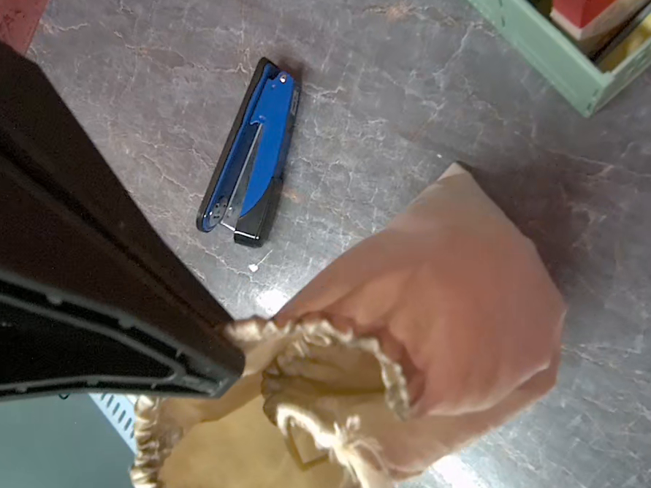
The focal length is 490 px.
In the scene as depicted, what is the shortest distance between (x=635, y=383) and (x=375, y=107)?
269mm

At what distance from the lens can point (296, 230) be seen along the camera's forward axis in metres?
0.451

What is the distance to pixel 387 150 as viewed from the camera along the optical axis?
41.8cm

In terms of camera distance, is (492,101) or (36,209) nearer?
(36,209)

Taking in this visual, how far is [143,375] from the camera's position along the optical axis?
11.2cm

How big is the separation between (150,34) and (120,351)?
0.477 metres

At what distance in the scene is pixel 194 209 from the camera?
492mm

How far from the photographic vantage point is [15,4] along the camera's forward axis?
59.7 centimetres

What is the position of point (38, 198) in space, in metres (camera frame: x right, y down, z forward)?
(-0.052, -0.008, 0.085)

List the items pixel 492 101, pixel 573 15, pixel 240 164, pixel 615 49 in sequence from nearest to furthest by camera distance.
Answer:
1. pixel 573 15
2. pixel 615 49
3. pixel 492 101
4. pixel 240 164

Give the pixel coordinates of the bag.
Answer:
(447, 302)

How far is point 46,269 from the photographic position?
83 mm

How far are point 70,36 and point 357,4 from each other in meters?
0.353

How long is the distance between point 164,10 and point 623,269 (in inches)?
18.43

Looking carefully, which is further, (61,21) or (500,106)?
(61,21)

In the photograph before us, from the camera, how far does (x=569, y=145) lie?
37.0cm

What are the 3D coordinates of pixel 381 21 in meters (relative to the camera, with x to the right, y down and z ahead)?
(0.044, -0.173, 0.417)

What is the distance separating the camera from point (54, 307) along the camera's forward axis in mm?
88
